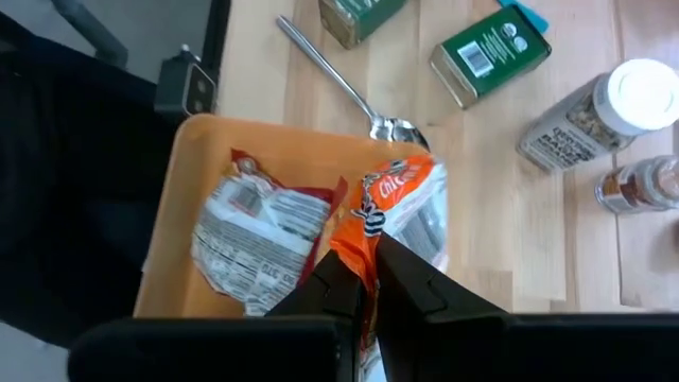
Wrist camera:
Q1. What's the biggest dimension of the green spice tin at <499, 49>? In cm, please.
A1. 8.7 centimetres.

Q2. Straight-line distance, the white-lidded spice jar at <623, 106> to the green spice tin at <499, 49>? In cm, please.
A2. 11.9 centimetres.

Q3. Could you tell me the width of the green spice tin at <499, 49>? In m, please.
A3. 0.056 metres.

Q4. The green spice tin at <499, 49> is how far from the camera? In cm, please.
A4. 29.2 centimetres.

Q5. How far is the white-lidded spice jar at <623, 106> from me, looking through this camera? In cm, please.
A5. 20.1 centimetres.

